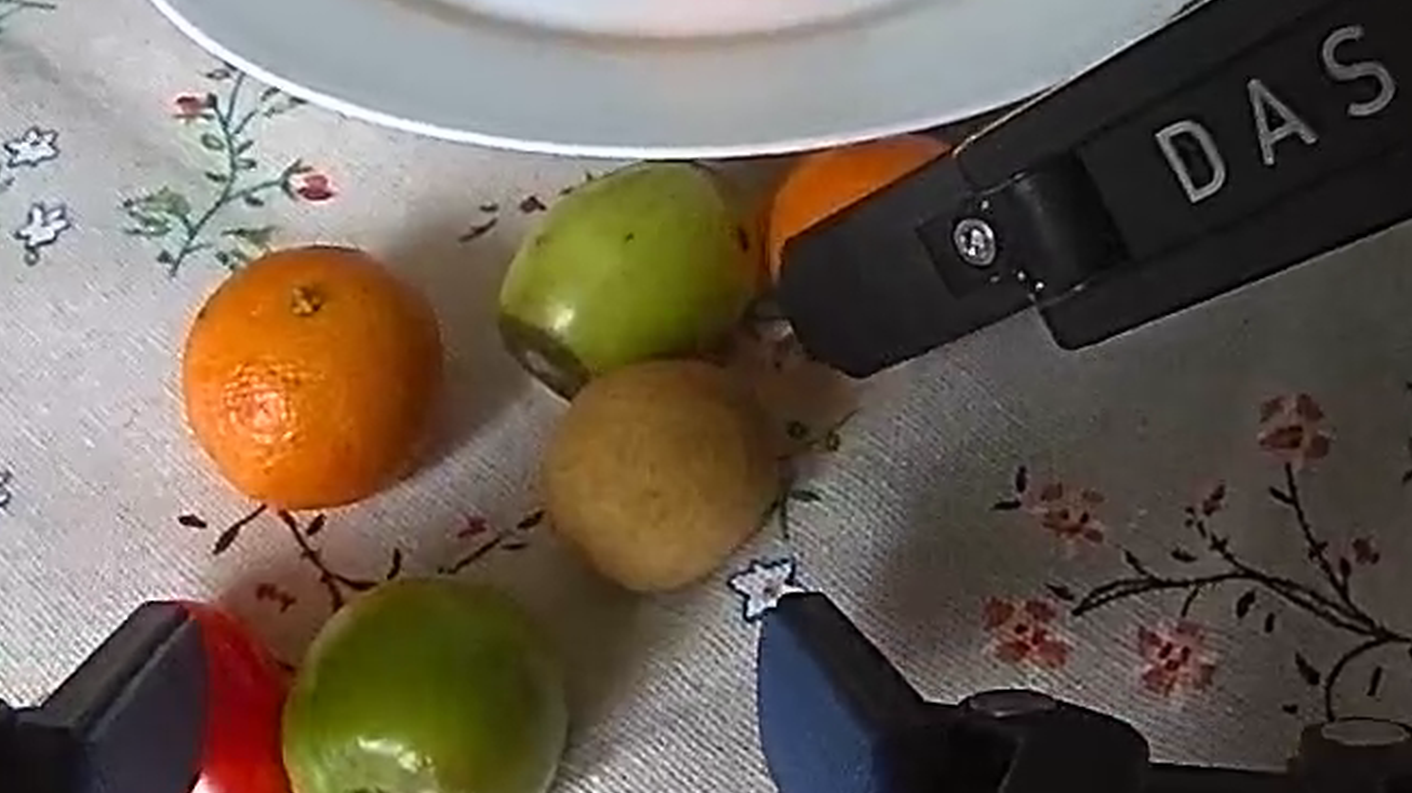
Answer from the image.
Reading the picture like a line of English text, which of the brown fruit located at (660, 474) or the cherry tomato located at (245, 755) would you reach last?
The brown fruit.
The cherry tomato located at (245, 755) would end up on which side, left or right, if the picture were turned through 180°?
Right.
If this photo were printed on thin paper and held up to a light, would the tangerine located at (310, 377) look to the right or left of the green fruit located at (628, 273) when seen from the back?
Right.
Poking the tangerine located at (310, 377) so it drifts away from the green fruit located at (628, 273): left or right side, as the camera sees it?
Right.
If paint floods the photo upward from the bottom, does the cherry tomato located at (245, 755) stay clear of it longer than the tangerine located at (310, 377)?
No.
